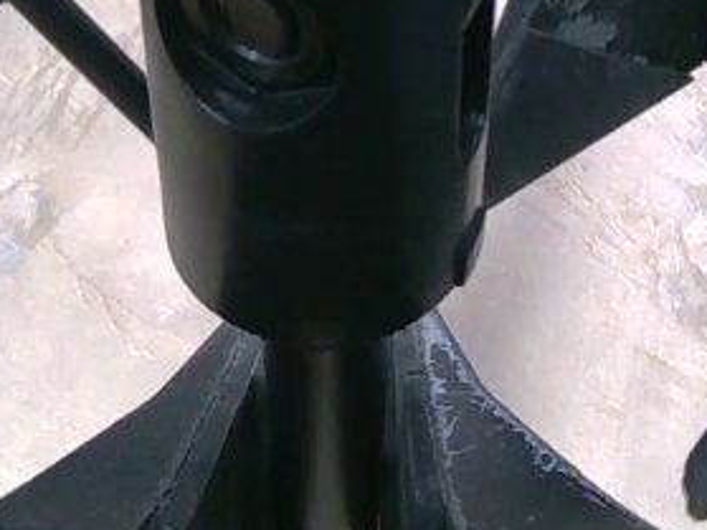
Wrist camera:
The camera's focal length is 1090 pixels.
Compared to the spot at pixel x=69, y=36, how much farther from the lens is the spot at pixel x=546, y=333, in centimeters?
7.6 cm
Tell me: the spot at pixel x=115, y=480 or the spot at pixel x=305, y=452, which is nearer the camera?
the spot at pixel x=115, y=480
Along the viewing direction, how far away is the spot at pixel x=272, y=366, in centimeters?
10.7 cm
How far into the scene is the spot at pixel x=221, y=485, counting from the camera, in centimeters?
9.2 cm
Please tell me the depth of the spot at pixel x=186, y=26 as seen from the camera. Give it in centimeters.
8.3 cm
